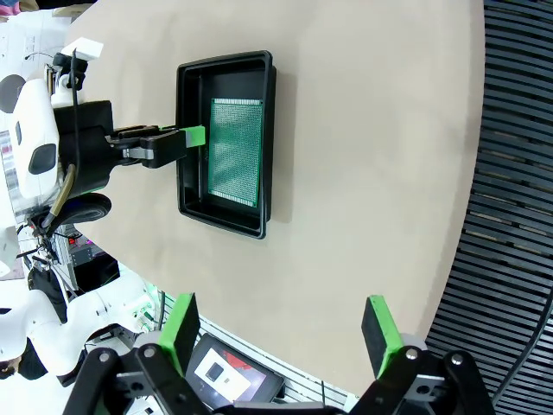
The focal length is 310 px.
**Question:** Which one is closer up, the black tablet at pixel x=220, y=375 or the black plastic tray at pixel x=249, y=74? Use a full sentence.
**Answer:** Between the black tablet at pixel x=220, y=375 and the black plastic tray at pixel x=249, y=74, the lens is nearest to the black plastic tray.

